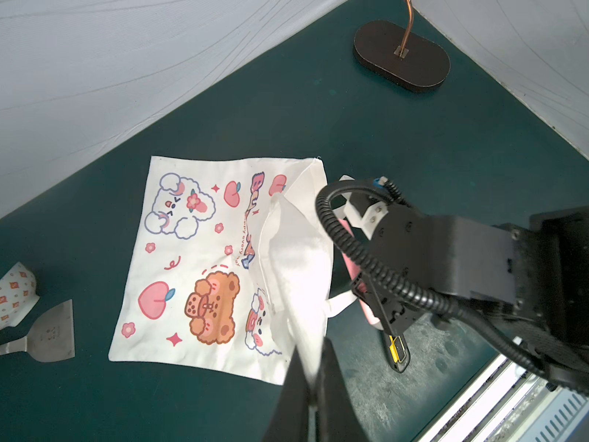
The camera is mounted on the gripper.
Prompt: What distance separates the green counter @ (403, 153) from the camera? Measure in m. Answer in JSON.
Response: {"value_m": 0.480}

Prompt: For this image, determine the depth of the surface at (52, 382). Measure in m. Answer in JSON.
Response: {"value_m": 0.448}

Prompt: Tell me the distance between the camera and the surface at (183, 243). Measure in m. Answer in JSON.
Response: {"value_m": 0.481}

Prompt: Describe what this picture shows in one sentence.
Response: A gripper holds part of a white cloth printed with cartoon animals and fruit on a dark green surface, with a black robot arm reaching in from the right and a metal scraper lying at the left.

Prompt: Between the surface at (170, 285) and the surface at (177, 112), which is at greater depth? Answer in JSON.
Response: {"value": "surface at (177, 112)"}

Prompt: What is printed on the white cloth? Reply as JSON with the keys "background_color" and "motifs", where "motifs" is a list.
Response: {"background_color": "white", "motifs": ["cartoon animals", "pink fruit", "flowers", "stars"]}

